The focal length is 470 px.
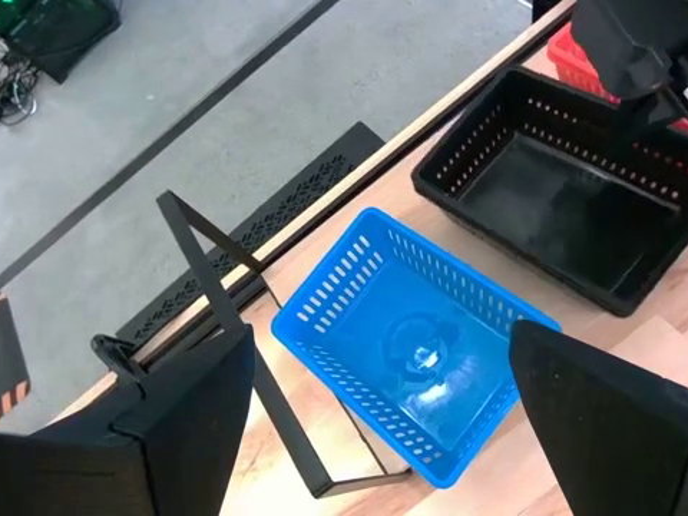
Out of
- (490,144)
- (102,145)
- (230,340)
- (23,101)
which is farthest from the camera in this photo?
(23,101)

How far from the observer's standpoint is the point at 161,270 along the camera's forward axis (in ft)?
5.373

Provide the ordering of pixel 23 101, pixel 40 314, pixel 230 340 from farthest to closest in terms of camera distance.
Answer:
1. pixel 23 101
2. pixel 40 314
3. pixel 230 340

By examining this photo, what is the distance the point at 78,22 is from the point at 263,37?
1.013 m

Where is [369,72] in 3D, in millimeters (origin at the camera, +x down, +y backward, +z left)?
(-659, -1653, -88)

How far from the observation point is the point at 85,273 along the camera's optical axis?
1.764m

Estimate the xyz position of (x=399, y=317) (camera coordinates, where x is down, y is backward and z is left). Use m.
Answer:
(0.045, -0.355, -0.042)

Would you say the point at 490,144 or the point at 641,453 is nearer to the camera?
the point at 641,453

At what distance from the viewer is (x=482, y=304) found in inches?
12.26

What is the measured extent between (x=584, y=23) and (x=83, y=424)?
225mm

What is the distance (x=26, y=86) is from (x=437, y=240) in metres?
2.758

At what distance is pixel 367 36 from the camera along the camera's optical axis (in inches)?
67.87

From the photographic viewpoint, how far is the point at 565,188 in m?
0.344

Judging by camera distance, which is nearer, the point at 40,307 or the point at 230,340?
the point at 230,340

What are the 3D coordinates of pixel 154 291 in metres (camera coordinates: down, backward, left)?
(0.118, -1.612, 0.666)

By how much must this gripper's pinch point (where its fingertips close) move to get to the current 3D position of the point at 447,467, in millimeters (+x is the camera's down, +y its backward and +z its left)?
(101, -157, -51)

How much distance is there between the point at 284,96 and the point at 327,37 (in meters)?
0.293

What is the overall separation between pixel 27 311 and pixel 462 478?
197.2 cm

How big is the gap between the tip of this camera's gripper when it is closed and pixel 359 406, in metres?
0.187

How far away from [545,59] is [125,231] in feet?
5.565

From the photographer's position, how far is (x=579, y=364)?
3.19 inches

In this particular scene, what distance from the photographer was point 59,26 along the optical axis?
7.137 feet

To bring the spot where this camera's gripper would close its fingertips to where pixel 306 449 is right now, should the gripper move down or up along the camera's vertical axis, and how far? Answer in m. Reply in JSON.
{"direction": "down", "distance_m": 0.064}

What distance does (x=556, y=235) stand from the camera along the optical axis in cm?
33.6

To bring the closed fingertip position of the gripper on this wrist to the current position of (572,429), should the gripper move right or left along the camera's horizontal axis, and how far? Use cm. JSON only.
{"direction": "right", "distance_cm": 3.2}

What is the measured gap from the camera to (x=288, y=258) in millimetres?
415

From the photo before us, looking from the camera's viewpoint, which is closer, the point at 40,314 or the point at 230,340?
the point at 230,340
